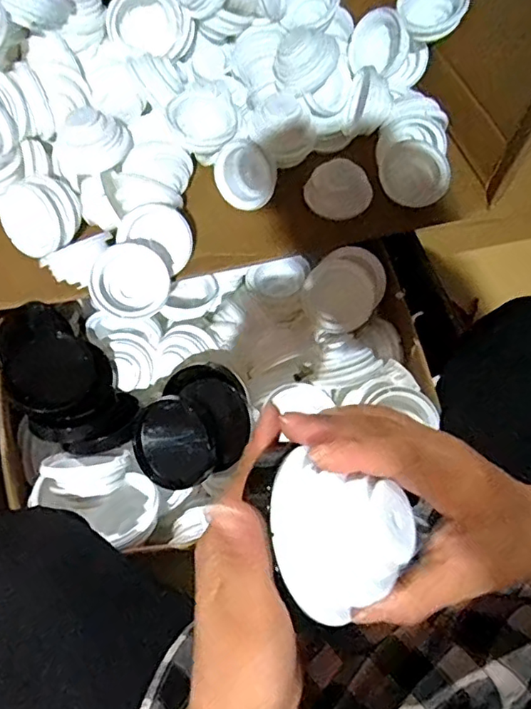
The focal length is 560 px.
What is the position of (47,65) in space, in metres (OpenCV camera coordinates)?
(-0.239, -0.317, 0.600)

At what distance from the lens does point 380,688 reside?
1.216 feet

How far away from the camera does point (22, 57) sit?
24.48 inches

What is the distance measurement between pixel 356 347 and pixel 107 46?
461mm

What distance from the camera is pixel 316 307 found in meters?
0.656

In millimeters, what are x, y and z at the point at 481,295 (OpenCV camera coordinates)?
(456, -124, 1185)

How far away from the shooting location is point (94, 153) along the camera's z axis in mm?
602

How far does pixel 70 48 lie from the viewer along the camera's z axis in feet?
2.046

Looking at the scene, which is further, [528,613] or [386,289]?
[386,289]

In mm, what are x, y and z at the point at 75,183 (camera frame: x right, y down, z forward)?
(-216, -194, 626)

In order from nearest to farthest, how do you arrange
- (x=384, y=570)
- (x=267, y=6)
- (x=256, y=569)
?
1. (x=256, y=569)
2. (x=384, y=570)
3. (x=267, y=6)

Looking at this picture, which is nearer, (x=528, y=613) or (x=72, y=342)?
(x=528, y=613)

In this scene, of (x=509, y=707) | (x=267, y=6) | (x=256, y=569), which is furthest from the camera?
(x=267, y=6)

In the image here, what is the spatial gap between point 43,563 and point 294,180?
0.538 metres

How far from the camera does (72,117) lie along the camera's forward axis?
598 millimetres

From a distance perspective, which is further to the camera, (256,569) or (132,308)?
(132,308)

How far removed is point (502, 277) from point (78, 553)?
1028 millimetres

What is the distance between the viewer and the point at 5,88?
1.873 feet

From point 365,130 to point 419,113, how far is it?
2.65 inches

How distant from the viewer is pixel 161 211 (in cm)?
61.4

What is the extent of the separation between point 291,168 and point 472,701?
23.73 inches

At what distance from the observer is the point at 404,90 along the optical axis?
0.722 metres

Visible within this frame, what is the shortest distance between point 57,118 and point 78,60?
8.7 cm
